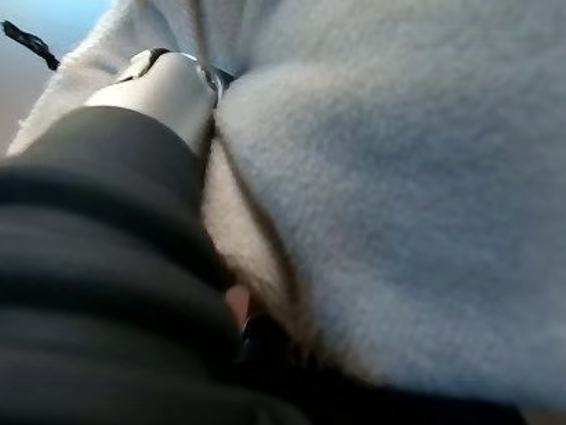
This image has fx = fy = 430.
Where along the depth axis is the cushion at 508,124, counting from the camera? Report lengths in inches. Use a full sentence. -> The cushion at 508,124 sits 2.1 in from the camera.
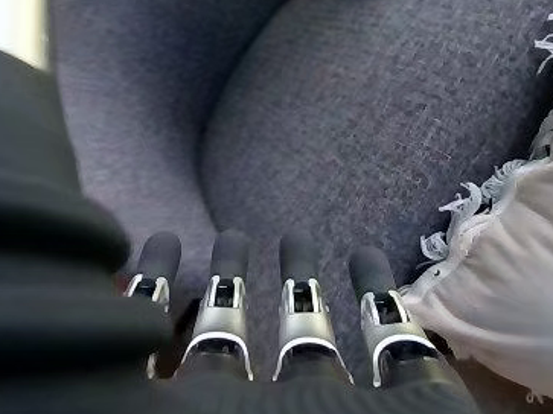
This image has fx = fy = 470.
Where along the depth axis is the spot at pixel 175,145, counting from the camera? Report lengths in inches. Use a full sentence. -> The spot at pixel 175,145 sits 33.0 in from the camera.
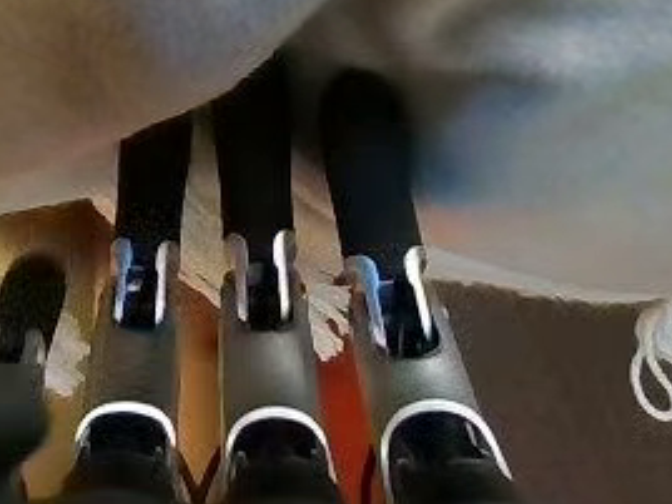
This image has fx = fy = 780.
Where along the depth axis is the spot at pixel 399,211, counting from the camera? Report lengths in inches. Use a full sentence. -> The spot at pixel 399,211 sits 4.9 in from the camera.
